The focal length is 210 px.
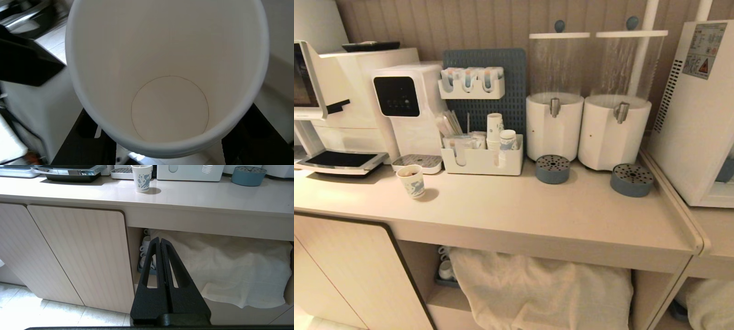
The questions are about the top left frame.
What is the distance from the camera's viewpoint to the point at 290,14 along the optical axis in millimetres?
539

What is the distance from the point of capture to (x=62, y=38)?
218.0cm

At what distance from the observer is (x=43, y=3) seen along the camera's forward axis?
225.8 cm

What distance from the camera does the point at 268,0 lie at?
590 mm

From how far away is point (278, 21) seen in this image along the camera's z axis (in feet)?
1.737

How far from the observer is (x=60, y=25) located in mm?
2332

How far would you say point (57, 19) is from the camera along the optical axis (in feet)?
7.781

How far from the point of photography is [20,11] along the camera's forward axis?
2248 millimetres

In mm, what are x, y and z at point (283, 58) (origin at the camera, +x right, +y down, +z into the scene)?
(286, -50, 453)

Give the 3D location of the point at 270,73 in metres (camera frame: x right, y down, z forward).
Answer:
(0.283, -0.021, 0.497)

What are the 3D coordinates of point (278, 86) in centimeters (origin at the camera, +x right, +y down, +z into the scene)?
(30.6, 1.0, 50.5)

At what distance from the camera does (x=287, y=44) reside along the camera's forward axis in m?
0.477
